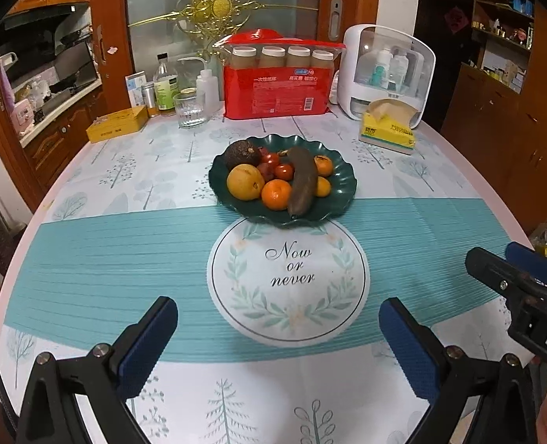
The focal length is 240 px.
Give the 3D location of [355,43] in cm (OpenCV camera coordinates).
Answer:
(20.5, -45.4, 46.1)

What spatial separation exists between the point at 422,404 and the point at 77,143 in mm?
2025

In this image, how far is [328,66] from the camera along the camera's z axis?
0.511m

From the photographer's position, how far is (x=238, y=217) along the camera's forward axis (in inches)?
13.68

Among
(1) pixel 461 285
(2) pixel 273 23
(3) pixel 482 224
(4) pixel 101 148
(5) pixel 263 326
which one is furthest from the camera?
(2) pixel 273 23

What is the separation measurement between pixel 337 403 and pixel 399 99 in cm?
68.5

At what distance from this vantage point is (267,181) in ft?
1.220

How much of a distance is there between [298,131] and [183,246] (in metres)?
0.387

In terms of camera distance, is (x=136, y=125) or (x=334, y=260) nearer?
(x=334, y=260)

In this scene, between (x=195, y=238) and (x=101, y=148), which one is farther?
(x=101, y=148)

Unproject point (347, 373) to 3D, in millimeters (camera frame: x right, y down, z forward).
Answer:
(76, 154, 203)

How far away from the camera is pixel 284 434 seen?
6.30 inches

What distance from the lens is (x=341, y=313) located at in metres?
0.251

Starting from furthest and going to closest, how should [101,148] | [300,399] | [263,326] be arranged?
[101,148]
[263,326]
[300,399]

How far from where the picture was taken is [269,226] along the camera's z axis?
1.105 ft

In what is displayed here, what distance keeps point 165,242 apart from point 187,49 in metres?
0.657

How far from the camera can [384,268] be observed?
0.959 ft

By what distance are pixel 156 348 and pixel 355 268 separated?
0.262 m

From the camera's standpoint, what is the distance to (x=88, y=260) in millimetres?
282

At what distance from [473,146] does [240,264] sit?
7.249 feet

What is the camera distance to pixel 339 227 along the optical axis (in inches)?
13.35

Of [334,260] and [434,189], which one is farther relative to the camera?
[434,189]

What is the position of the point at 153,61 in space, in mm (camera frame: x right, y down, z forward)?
(-386, -523, 580)
